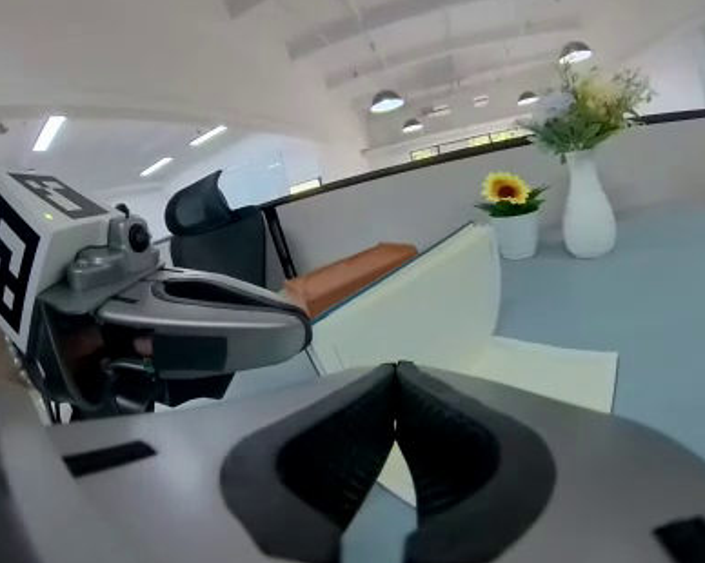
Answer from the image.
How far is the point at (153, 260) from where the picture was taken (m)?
0.163 m
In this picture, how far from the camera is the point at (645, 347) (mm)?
188 mm
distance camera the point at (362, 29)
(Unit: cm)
301.6 cm
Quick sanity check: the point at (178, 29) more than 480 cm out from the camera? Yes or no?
No
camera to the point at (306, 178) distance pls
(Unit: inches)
203.8 in
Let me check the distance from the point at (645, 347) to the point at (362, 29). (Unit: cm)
469.9 cm
